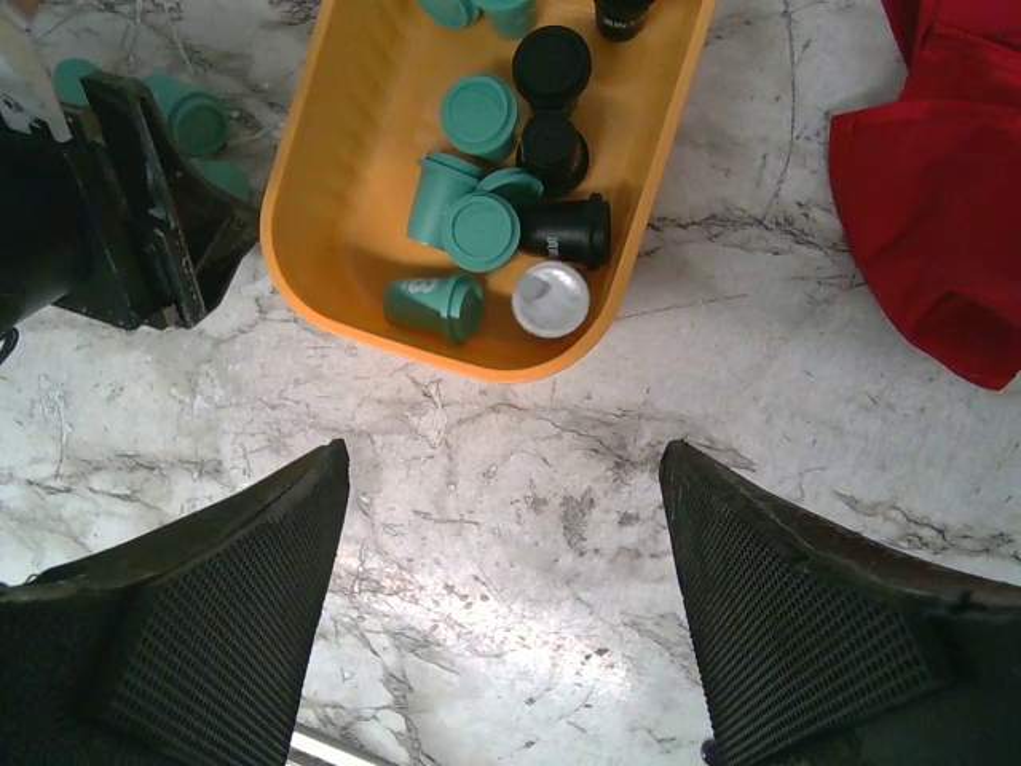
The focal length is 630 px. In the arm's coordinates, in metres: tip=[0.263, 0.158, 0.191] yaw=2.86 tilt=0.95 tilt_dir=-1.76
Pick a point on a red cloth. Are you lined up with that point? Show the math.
Red cloth: pixel (943, 192)
Going straight down, the gripper lands at: (550, 443)
Error right in the image ≈ 0.177 m
Error up in the image ≈ 0.111 m
Image right, in the arm's axes = (cos(yaw), sin(yaw)) = (cos(2.86), sin(2.86)) = (-0.961, 0.278)
Image up, in the arm's axes = (-sin(yaw), cos(yaw)) = (-0.278, -0.961)
Move = error right * image right + error up * image up = 0.177 * (-0.961, 0.278) + 0.111 * (-0.278, -0.961) = (-0.201, -0.057) m
New position = tip + move = (0.263, 0.158) + (-0.201, -0.057) = (0.062, 0.101) m
Distance to move = sqrt((-0.201)^2 + (-0.057)^2) = 0.209 m
Lined up (within 0.02 m)? 0.209 >= 0.02, so no
